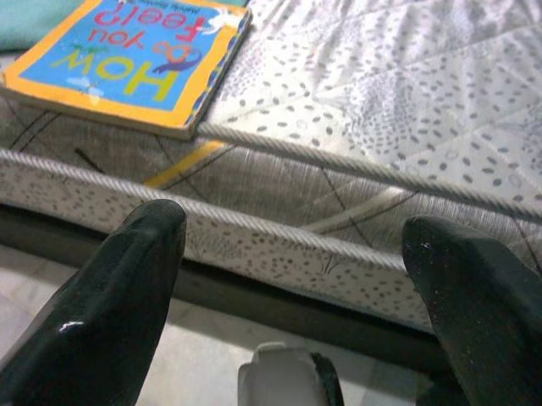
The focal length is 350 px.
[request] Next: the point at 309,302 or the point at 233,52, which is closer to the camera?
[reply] the point at 233,52
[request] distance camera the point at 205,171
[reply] 27.6cm
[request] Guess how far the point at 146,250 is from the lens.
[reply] 7.0cm
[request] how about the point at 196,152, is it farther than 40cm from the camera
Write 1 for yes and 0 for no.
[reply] 0
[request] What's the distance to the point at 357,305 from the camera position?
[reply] 36.7cm
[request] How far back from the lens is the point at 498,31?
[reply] 37.4cm
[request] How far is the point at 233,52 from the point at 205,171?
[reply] 12.3cm
